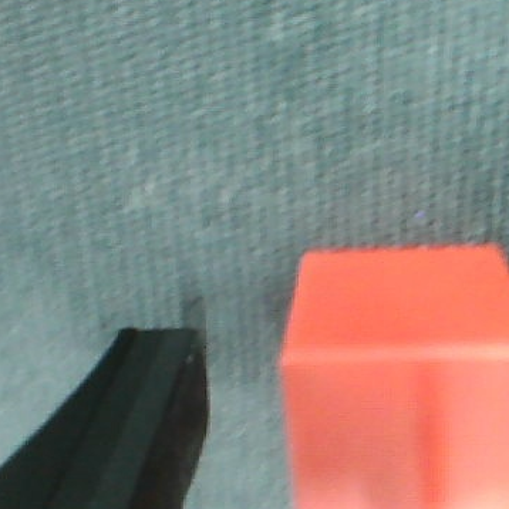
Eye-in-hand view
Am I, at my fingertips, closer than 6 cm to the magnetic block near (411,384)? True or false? True
